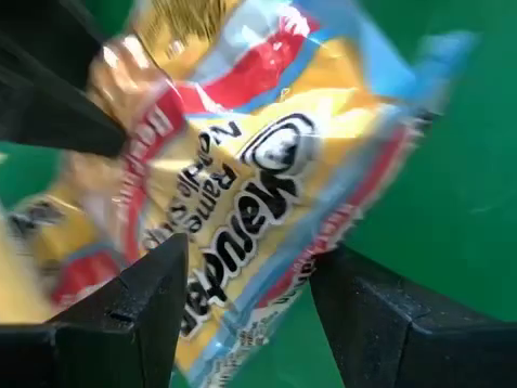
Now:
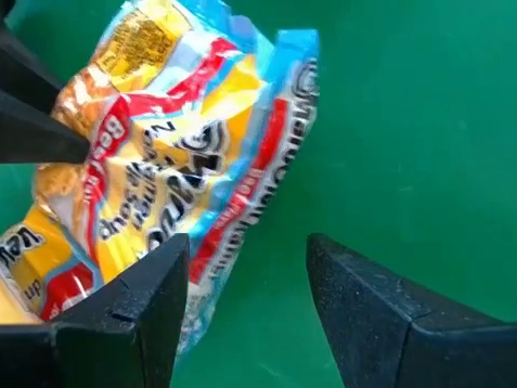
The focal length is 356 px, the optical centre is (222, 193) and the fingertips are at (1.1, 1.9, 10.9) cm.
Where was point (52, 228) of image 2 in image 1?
[76, 205]
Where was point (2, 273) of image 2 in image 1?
[16, 249]
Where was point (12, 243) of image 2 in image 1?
[33, 215]
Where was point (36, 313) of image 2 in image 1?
[50, 296]
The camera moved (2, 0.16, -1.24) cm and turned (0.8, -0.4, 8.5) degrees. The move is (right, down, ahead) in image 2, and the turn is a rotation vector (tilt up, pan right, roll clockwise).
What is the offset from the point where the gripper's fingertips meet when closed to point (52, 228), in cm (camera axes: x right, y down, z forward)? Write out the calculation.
Match in image 1: (76, 205)
Lens distortion: small
Without the rotation = (76, 205) rotated by (-0.8, 0.4, -8.5) degrees = (82, 231)
Shift in x = 82 - 52 = 30 px
Pixels from centre = 82 - 222 = -140 px
Depth = (focal length × move right - pixels from centre × move ahead) / shift = (356 × 2 - (-140) × (-1.24)) / 30 = (712 - 173.6) / 30 = 538.4 / 30 = 17.9 cm
Right of the camera = (x - centre x) × depth / focal length = (52 - 222) × 17.9 / 356 = -8.5 cm
Down from the camera = (y - centre y) × depth / focal length = (228 - 193) × 17.9 / 356 = 1.8 cm
Offset = (right, down, depth) - fingertips = (-8.5, 1.8, 17.9) - (1.1, 1.9, 10.9) = (-9.6, -0.1, 7.0) cm
Between the fingers? no
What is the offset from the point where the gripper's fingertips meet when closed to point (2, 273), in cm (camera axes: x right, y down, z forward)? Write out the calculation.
Match in image 1: (16, 249)
Lens distortion: small
Without the rotation = (16, 249) rotated by (-0.8, 0.4, -8.5) degrees = (30, 284)
Shift in x = 30 - 2 = 28 px
Pixels from centre = 30 - 222 = -192 px
Depth = (focal length × move right - pixels from centre × move ahead) / shift = (356 × 2 - (-192) × (-1.24)) / 28 = (712 - 238.08) / 28 = 473.92 / 28 = 16.9 cm
Right of the camera = (x - centre x) × depth / focal length = (2 - 222) × 16.9 / 356 = -10.4 cm
Down from the camera = (y - centre y) × depth / focal length = (273 - 193) × 16.9 / 356 = 3.8 cm
Offset = (right, down, depth) - fingertips = (-10.4, 3.8, 16.9) - (1.1, 1.9, 10.9) = (-11.5, 1.9, 6.0) cm
Between the fingers? no
